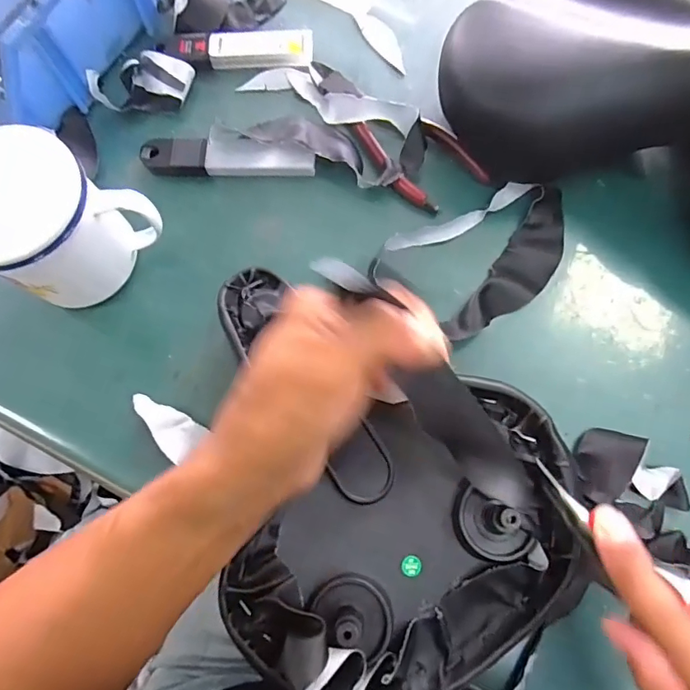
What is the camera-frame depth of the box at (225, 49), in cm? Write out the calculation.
Opposite edges: (157, 50), (313, 45)
Actual span across the line of sight ≈ 12.2 cm
Apparent span = sqrt((313 - 157)^2 + (50 - 45)^2) = 156 px
Focal length ≈ 490 px
Distance from the camera = focal length * actual span / apparent span = 490 * 12.2 / 156 = 38.3 cm
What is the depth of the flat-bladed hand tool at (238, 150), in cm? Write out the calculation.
Opposite edges: (140, 153), (315, 153)
Actual span across the line of sight ≈ 12.9 cm
Apparent span = 315 - 140 = 175 px
Distance from the camera = focal length * actual span / apparent span = 490 * 12.9 / 175 = 36.1 cm
